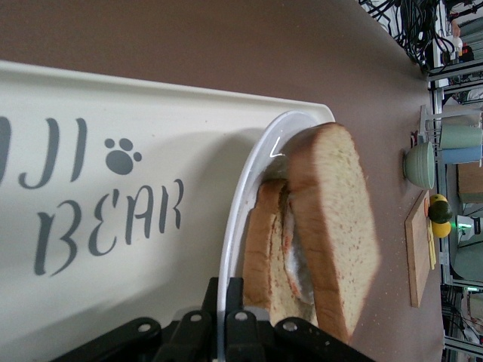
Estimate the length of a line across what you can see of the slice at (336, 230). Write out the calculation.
Real size ≈ 13.7 cm
Endpoints: (314, 127), (357, 322)
Size in the image = √((357 - 314)² + (322 - 127)²) = 200 px
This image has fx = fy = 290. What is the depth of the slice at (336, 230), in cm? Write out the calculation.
Depth = focal length × real size / size in the image = 290 × 13.7 / 200 = 19.9 cm
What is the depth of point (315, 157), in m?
0.173
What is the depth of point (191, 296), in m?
0.184
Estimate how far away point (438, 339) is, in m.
1.185
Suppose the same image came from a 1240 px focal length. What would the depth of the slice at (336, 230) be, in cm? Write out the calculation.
Depth = focal length × real size / size in the image = 1240 × 13.7 / 200 = 84.9 cm
